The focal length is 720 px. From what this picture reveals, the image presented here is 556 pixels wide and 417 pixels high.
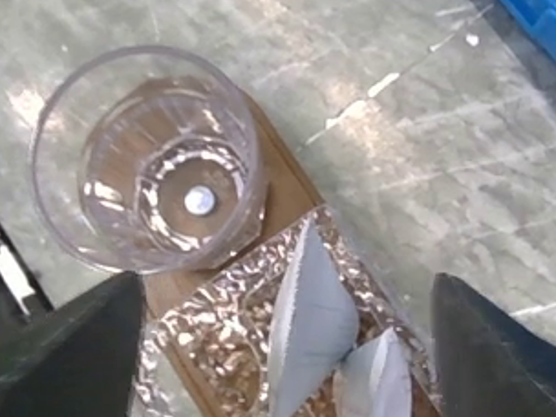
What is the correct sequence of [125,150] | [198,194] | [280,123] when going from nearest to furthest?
[125,150] < [198,194] < [280,123]

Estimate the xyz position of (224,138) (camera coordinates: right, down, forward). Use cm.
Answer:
(-2.5, -3.3, 33.9)

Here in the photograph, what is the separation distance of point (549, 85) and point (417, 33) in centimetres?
7.2

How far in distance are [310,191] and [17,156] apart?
6.44 inches

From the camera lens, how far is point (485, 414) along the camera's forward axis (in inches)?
4.06

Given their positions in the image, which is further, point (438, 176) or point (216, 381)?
point (438, 176)

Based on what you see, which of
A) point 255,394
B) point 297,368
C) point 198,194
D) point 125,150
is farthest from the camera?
point 198,194

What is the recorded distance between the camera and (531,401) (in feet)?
0.270

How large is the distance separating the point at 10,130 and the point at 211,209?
133 millimetres

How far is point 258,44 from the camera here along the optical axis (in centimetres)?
38.1

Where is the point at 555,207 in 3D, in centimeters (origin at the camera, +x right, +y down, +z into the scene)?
(13.7, -0.1, 34.8)

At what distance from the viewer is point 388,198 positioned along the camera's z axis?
0.360 meters

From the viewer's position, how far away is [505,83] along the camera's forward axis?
0.360 metres

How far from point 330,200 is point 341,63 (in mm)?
73

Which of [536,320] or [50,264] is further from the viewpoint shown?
[50,264]

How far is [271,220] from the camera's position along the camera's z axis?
338mm

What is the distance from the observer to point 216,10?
1.270ft

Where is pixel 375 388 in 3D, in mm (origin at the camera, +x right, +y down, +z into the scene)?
(24, 44, 175)

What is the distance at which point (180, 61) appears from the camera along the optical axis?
265 millimetres

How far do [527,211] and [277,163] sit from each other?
0.412ft

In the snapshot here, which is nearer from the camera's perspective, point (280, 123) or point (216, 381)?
point (216, 381)

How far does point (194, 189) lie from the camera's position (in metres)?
0.340

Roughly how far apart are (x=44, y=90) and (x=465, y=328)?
328 mm
